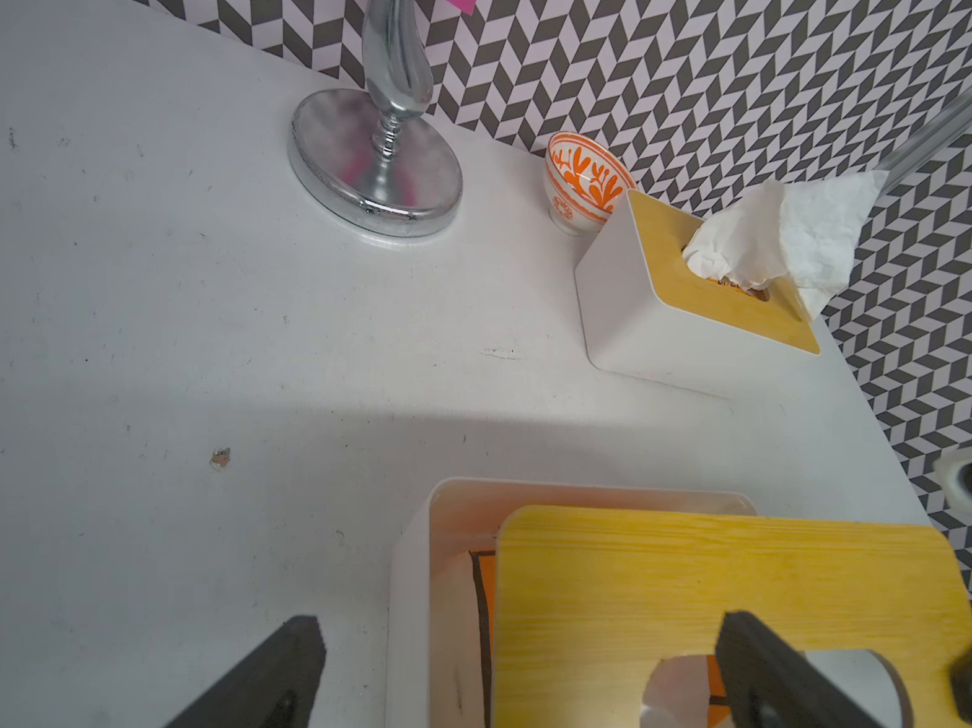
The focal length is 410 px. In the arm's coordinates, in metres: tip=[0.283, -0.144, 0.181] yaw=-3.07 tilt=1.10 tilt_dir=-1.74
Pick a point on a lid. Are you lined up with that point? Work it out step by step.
Lid: pixel (708, 570)
Spot straight below the gripper: (371, 656)
Offset right in the image ≈ 0.097 m
Offset up in the image ≈ 0.023 m
Image right, in the arm's axes = (cos(yaw), sin(yaw)) = (cos(-3.07), sin(-3.07)) = (-0.997, -0.072)
Image up, in the arm's axes = (-sin(yaw), cos(yaw)) = (0.072, -0.997)
Move = offset right · image right + offset up · image up = 0.097 · (-0.997, -0.072) + 0.023 · (0.072, -0.997) = (-0.095, -0.030) m
Target = tip + move = (0.283, -0.144) + (-0.095, -0.030) = (0.188, -0.174) m
Distance to move = √((-0.095)² + (-0.030)²) = 0.100 m
Lined up (within 0.02 m)? 0.100 ≥ 0.02, so no
